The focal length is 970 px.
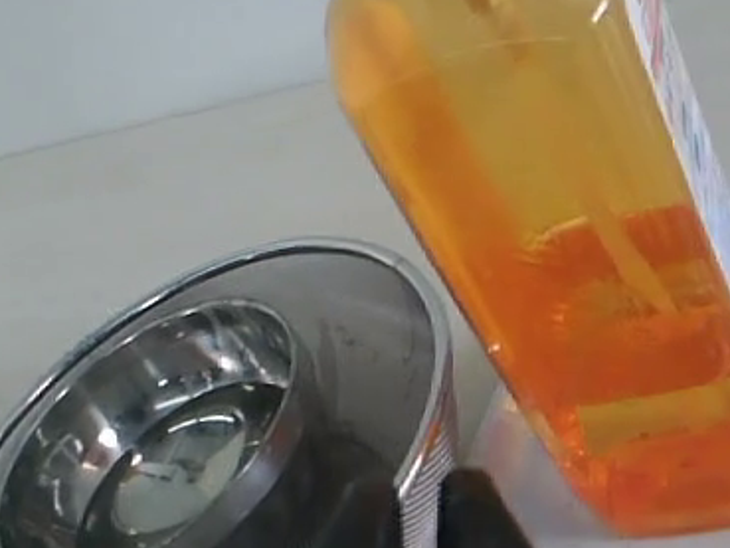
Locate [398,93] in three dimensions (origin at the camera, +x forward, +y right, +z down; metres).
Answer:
(0.221, 0.008, -0.041)

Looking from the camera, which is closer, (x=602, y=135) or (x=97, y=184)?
(x=602, y=135)

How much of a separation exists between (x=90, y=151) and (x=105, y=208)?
0.505ft

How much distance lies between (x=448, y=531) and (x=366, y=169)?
560mm

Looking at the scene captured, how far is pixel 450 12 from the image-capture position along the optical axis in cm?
21.3

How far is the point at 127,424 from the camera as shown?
43.9 cm

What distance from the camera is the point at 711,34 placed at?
0.581m

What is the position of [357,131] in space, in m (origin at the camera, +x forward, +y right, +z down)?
(0.241, -0.002, -0.035)

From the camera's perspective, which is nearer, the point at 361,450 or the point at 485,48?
the point at 485,48

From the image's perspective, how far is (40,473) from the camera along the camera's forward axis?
41.9 centimetres

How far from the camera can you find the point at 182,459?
16.43 inches

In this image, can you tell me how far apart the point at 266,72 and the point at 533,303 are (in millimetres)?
602

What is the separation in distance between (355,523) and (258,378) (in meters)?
0.333

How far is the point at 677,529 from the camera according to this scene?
0.324 metres

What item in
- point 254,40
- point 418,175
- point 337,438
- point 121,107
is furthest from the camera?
point 121,107

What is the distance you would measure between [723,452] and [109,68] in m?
0.722

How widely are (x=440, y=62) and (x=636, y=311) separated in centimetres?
9.2

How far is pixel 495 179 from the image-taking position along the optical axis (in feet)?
0.764

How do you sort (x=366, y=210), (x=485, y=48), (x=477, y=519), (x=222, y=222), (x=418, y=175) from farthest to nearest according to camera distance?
(x=222, y=222) → (x=366, y=210) → (x=418, y=175) → (x=485, y=48) → (x=477, y=519)

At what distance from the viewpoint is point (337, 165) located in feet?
2.216

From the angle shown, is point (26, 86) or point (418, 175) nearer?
point (418, 175)

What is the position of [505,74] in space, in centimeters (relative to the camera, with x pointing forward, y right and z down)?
(21.5, 3.1, -4.4)

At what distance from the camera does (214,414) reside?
16.85 inches
